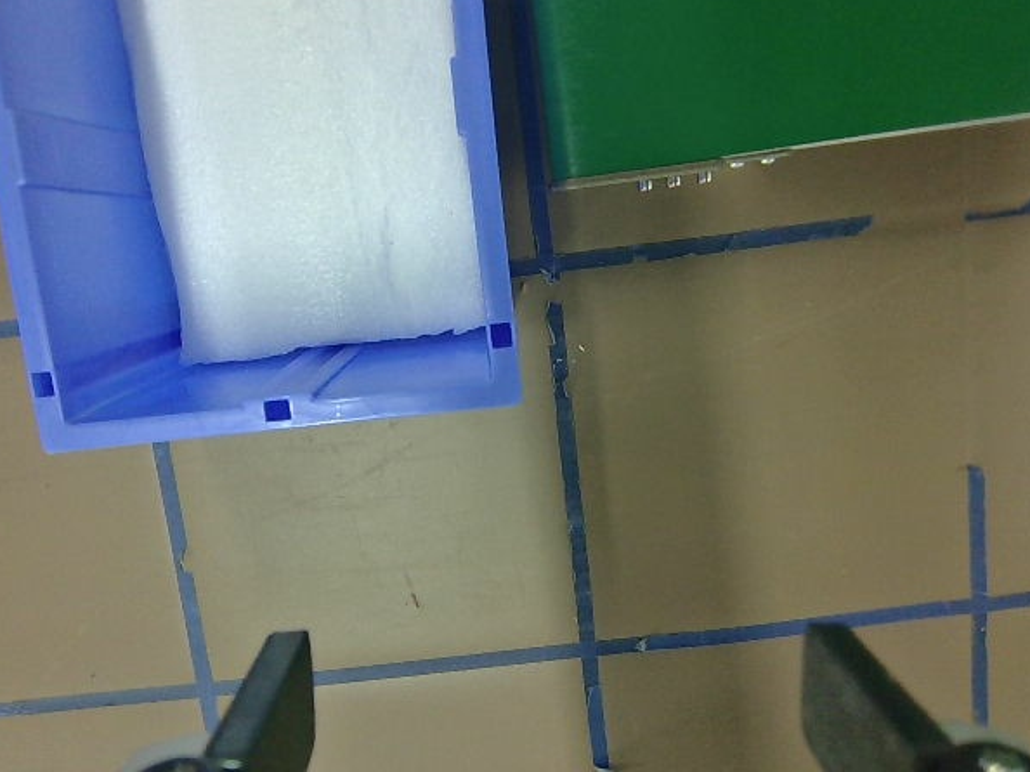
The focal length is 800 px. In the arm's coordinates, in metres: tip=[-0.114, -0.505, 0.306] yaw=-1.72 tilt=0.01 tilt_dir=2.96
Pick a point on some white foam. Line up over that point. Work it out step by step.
White foam: pixel (293, 85)
Spot straight below the gripper: (513, 393)
Offset right in the image ≈ -0.106 m
Offset up in the image ≈ 0.165 m
Image right, in the arm's axes = (cos(yaw), sin(yaw)) = (cos(-1.72), sin(-1.72)) = (-0.149, -0.989)
Image up, in the arm's axes = (-sin(yaw), cos(yaw)) = (0.989, -0.149)
Move = offset right · image right + offset up · image up = -0.106 · (-0.149, -0.989) + 0.165 · (0.989, -0.149) = (0.179, 0.080) m
Target = tip + move = (-0.114, -0.505) + (0.179, 0.080) = (0.065, -0.425) m
Length of the move = √(0.179² + 0.080²) = 0.196 m
Lined up before the move (within 0.02 m)? 0.196 ≥ 0.02, so no
